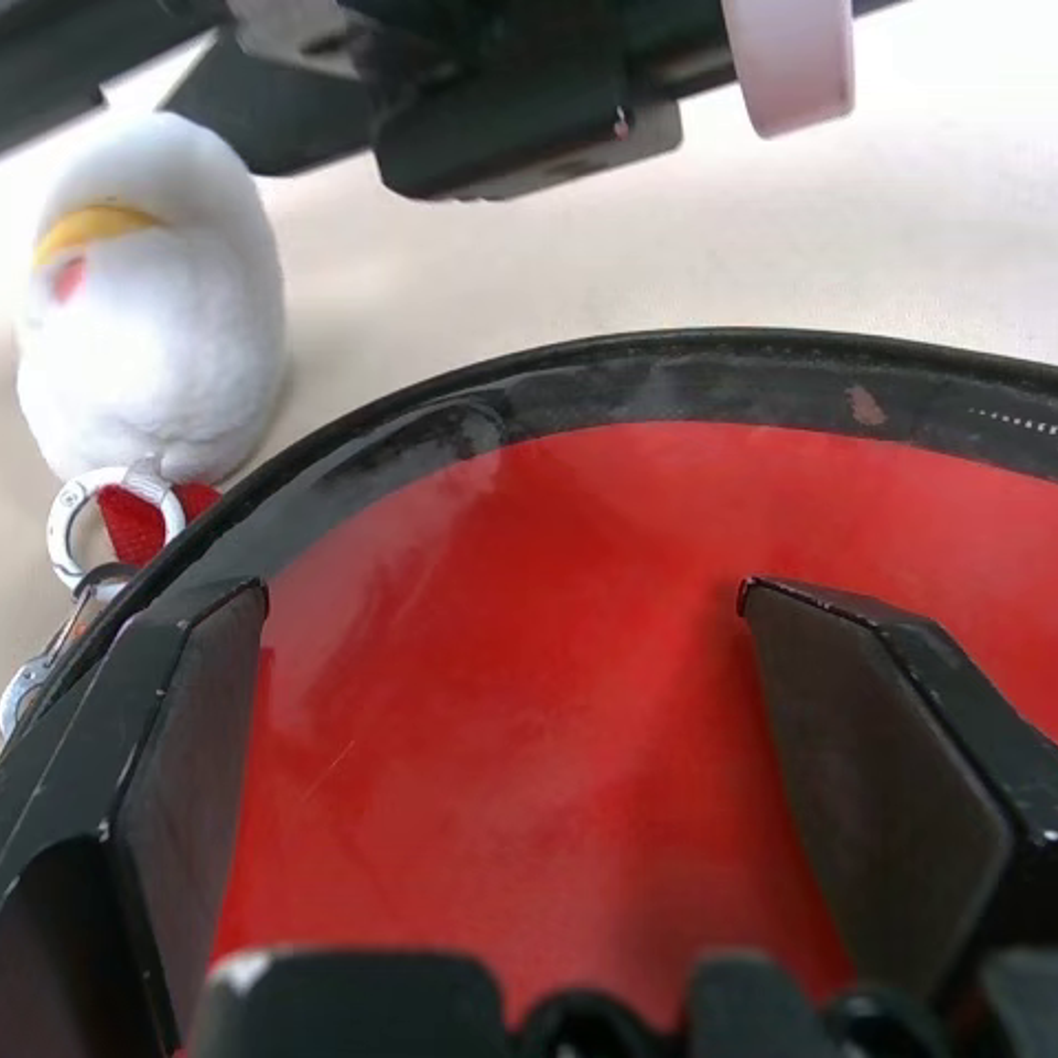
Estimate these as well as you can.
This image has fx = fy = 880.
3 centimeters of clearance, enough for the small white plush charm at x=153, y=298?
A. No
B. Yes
A.
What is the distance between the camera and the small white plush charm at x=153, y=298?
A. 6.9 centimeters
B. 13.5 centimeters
B.
